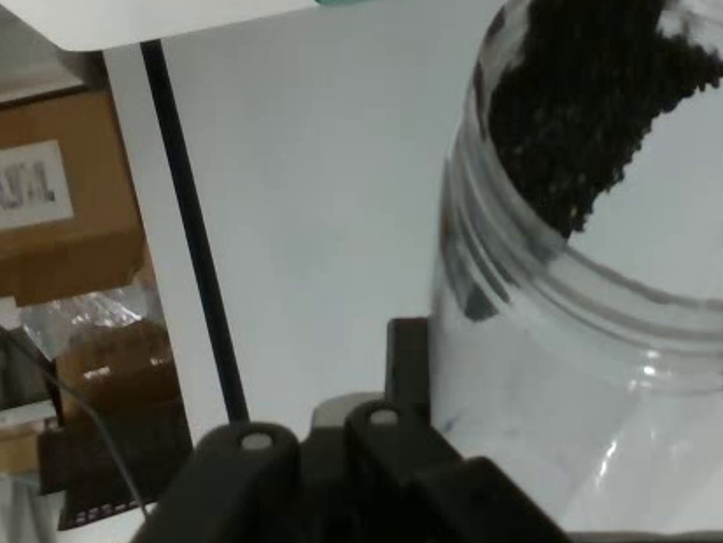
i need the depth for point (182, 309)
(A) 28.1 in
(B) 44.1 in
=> B
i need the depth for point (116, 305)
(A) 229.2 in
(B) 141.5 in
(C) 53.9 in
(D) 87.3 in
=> C
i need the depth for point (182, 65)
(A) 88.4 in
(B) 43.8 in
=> B
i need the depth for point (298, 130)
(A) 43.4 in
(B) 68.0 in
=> A
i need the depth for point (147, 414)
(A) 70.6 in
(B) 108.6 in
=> A
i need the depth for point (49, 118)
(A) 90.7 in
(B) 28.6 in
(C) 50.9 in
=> C
